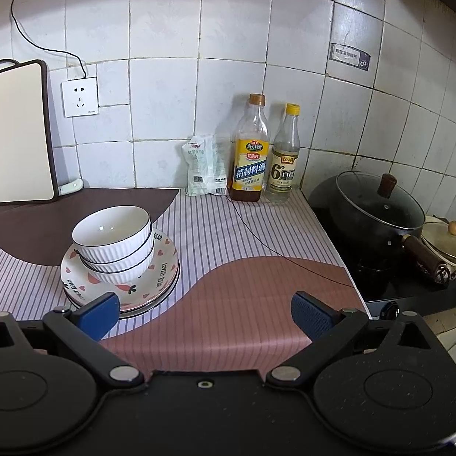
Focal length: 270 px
Find the distance between the white plate at (x=83, y=287) and the white packet at (x=205, y=153). I need it in cm. Number only. 40.3
Give me the width of the white packet at (x=205, y=153), please. I need it in cm. Number only. 9.5
How long is the white packet at (x=205, y=153) at its longest point? I need it in cm. Number only. 13.9
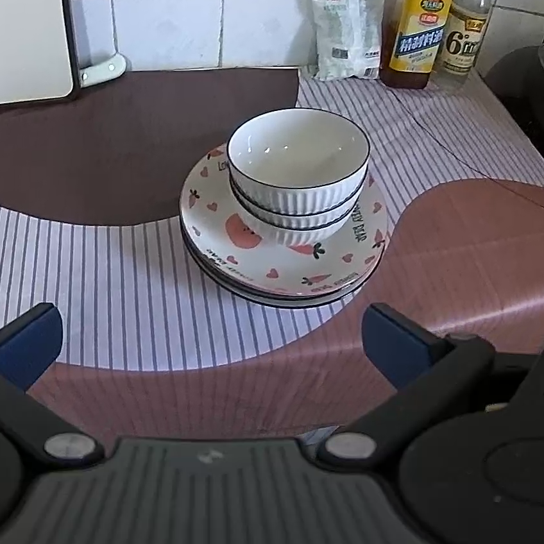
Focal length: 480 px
Find the distance between the small white bowl at (x=299, y=160) and the white plate at (x=267, y=267). I need it in cm. Number only. 9.9
Give me the width of the small white bowl at (x=299, y=160), please. I need it in cm. Number only. 11.1
